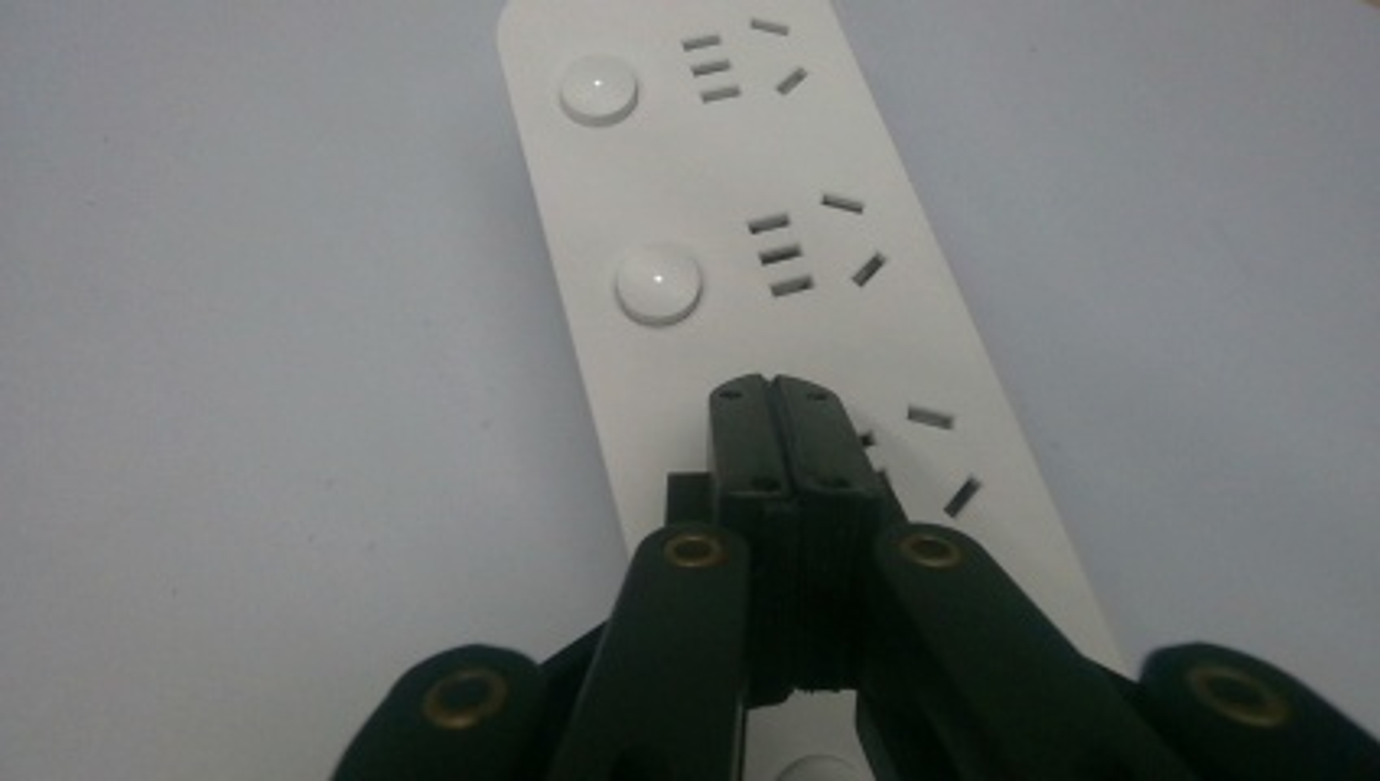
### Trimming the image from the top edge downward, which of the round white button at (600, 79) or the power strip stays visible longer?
the power strip

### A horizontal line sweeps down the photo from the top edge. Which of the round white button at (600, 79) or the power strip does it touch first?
the round white button

